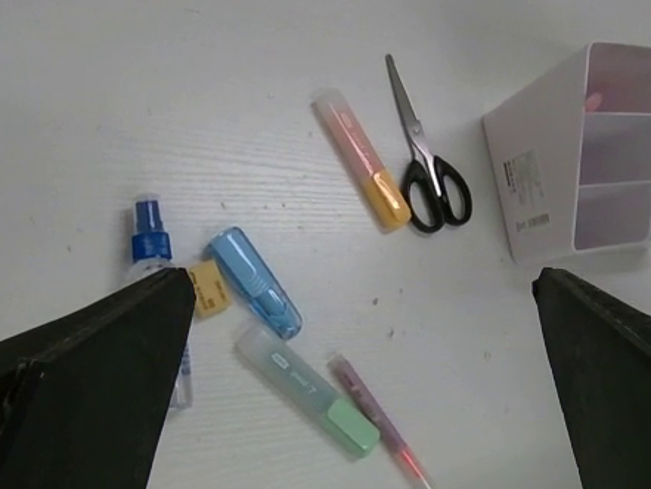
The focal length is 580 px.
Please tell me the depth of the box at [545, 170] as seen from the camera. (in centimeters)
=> 44 centimeters
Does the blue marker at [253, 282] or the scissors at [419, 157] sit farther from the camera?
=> the scissors
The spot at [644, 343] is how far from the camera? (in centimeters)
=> 9 centimeters
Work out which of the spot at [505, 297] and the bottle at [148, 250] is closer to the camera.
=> the bottle at [148, 250]
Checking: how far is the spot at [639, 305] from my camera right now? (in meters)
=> 0.54 meters
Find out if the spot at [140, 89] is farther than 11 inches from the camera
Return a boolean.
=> true
